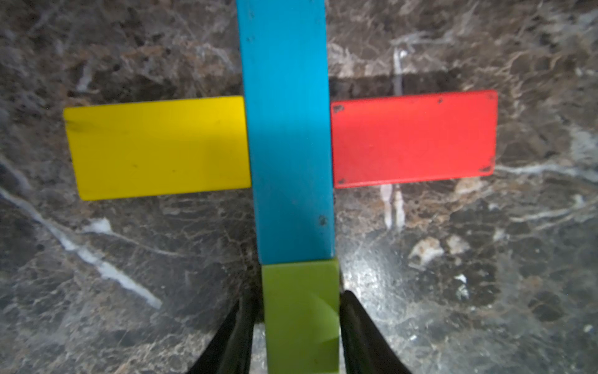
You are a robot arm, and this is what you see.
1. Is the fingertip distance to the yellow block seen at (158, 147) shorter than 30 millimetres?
No
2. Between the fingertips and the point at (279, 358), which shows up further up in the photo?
The fingertips
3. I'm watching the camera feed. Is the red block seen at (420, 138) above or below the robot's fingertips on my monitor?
Above
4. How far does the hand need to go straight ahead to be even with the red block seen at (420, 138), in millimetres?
About 12 millimetres
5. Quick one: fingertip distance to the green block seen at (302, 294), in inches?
About 0.7 inches
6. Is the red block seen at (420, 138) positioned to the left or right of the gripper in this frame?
Right
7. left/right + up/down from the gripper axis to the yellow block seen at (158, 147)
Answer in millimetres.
Left: 46 millimetres and up: 65 millimetres
